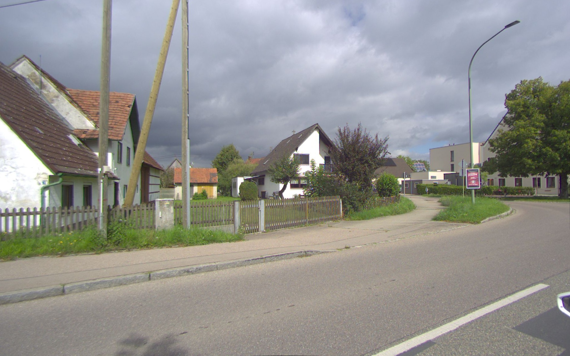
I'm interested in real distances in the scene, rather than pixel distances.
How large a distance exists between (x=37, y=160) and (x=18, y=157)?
51 cm

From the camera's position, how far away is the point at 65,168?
10628 millimetres

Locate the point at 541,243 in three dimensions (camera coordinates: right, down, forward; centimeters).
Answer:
(615, 152, 697)

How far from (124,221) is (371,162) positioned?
12436mm

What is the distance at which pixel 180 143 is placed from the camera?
899 centimetres

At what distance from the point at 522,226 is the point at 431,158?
228 ft

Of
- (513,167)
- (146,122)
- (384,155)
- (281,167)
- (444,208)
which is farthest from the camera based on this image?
(513,167)

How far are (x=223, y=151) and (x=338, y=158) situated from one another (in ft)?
160

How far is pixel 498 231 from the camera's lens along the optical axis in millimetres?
8910

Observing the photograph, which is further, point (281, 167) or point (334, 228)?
point (281, 167)

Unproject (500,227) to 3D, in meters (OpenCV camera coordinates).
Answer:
(6.97, 1.54, 9.38)

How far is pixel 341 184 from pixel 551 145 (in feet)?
75.8

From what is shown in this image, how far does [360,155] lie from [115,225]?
41.9 feet

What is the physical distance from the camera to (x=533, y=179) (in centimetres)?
4275

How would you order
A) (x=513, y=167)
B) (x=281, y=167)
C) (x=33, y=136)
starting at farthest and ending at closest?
(x=513, y=167) → (x=281, y=167) → (x=33, y=136)

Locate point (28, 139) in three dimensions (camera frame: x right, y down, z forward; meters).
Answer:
(-8.47, -1.23, 9.72)

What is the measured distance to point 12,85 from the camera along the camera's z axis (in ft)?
43.1

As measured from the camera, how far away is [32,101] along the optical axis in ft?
45.0

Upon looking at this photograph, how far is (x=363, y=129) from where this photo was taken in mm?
16436

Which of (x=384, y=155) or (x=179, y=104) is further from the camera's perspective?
(x=384, y=155)

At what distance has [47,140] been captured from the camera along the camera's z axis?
37.3ft

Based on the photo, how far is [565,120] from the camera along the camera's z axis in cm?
2511

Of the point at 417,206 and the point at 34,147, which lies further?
the point at 417,206
